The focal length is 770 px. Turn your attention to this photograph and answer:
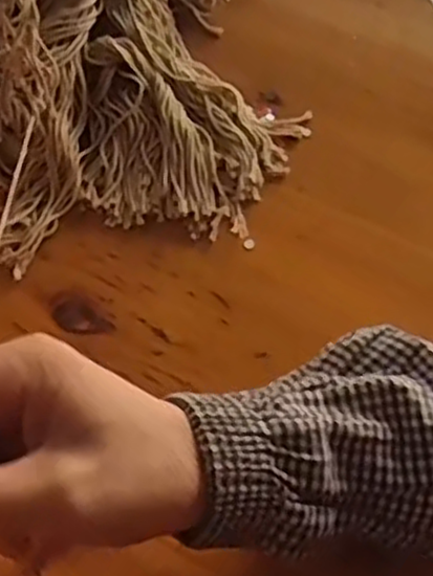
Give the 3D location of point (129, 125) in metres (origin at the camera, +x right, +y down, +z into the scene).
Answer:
(-0.048, -0.091, 0.427)

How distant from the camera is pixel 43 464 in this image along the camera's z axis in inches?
9.11

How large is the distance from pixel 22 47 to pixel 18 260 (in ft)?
0.37

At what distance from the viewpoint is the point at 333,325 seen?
396 millimetres

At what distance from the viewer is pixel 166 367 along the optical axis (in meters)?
0.38

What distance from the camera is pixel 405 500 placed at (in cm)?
29.0

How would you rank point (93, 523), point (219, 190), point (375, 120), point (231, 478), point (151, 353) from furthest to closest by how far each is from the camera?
point (375, 120)
point (219, 190)
point (151, 353)
point (231, 478)
point (93, 523)

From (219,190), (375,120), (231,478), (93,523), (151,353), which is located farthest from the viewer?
(375,120)

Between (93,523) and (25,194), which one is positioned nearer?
(93,523)

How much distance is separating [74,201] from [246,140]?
10.2cm

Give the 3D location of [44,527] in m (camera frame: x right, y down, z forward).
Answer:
(-0.051, 0.072, 0.229)

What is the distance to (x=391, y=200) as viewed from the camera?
0.44 m

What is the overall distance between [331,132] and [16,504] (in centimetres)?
30.6

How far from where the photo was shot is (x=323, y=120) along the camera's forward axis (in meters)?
0.46

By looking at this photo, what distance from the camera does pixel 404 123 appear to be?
470mm

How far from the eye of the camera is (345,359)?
32.4 cm

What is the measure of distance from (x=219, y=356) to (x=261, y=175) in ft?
0.35

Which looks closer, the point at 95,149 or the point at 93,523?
the point at 93,523

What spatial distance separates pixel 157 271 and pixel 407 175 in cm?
15.8

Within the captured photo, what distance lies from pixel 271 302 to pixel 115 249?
86mm

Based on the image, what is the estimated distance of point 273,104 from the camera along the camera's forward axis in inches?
18.20

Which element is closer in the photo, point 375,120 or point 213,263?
point 213,263

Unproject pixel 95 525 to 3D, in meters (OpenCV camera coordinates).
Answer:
(-0.037, 0.072, 0.233)
